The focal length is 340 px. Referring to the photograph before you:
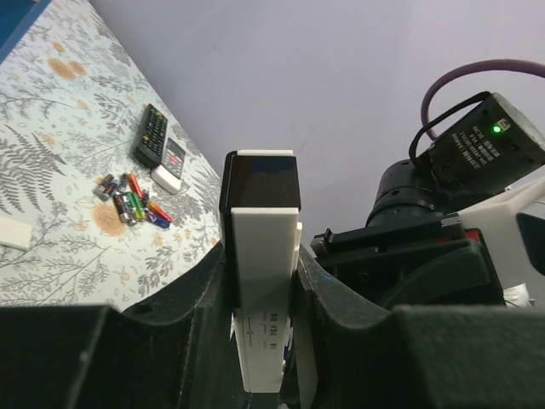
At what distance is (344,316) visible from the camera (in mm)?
68

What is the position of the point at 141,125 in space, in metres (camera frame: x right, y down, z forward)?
(-0.215, -0.142, 0.577)

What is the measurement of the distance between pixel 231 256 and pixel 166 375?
0.048 m

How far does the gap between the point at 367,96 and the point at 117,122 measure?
0.496 m

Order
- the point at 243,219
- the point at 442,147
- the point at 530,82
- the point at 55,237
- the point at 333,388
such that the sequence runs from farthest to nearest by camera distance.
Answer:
the point at 530,82 > the point at 55,237 > the point at 442,147 > the point at 243,219 > the point at 333,388

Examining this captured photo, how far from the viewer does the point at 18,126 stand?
14.84 inches

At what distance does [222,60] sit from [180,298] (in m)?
0.745

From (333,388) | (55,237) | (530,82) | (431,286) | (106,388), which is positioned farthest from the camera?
(530,82)

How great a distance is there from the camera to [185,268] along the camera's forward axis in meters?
0.488

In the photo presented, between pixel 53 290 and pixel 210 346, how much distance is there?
29.8cm

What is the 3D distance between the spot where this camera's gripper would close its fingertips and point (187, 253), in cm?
38.6

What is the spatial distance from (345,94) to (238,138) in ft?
0.844

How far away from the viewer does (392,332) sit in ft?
0.116

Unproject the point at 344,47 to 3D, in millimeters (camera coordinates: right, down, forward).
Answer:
(162, -330, 684)

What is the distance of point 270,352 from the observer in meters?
0.151

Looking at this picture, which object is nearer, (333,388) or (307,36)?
(333,388)

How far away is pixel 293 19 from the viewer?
2.248 feet

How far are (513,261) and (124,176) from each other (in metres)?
0.454

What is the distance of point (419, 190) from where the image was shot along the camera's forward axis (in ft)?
0.782

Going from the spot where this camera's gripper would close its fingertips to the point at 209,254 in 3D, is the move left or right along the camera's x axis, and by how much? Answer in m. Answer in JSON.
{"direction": "left", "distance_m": 0.019}

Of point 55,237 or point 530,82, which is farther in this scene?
point 530,82

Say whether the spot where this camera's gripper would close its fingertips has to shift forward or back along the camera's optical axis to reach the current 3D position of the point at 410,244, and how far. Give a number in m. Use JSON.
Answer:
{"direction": "forward", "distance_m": 0.034}

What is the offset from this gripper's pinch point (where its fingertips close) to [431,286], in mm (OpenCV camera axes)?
(84, 21, 16)

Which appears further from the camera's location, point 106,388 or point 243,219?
point 243,219

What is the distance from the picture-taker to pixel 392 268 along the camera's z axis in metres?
0.181

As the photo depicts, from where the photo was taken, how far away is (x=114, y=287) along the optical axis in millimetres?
368

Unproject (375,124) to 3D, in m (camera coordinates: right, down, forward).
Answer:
(0.236, -0.179, 0.720)
